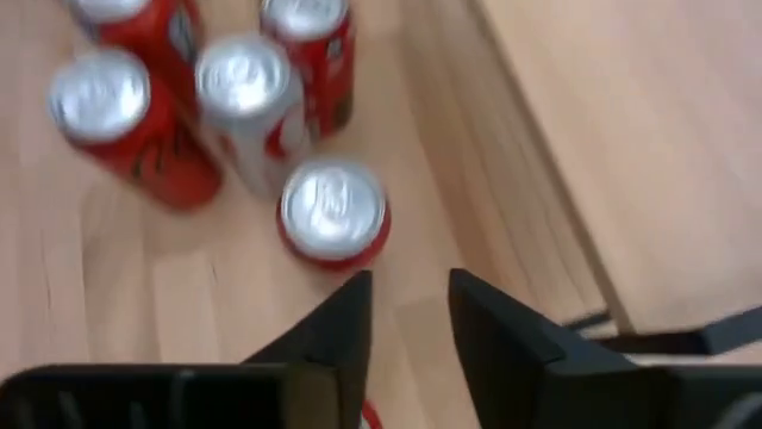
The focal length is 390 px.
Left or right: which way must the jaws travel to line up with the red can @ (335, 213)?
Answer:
left
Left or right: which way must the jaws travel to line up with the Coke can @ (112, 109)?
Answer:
left
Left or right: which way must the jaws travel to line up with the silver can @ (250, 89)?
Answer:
left
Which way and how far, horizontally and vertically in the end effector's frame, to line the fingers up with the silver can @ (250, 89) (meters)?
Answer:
0.083 m to the left, 0.046 m up
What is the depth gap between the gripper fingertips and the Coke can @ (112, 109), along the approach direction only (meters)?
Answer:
0.119 m
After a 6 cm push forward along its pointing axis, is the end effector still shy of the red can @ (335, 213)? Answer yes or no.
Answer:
yes
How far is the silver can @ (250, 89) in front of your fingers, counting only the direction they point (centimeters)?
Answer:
13.5 cm
